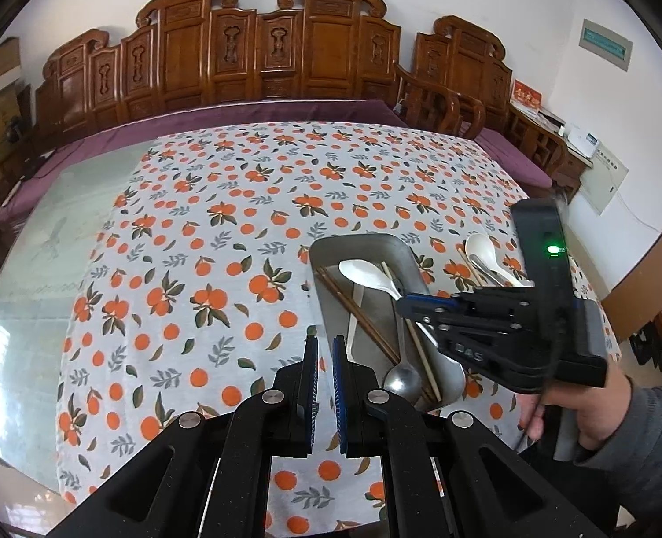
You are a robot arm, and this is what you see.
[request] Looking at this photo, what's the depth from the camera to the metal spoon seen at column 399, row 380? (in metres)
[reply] 0.252 m.
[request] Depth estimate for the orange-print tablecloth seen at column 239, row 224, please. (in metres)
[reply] 0.387 m.
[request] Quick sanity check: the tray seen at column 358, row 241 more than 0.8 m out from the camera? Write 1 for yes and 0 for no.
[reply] 0
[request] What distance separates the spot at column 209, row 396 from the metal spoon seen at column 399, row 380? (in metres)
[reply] 0.196 m.
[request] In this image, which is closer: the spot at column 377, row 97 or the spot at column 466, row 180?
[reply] The spot at column 466, row 180.
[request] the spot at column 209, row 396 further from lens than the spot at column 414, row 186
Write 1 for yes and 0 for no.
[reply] 0
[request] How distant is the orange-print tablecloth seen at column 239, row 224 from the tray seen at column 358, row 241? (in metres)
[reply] 0.183 m.
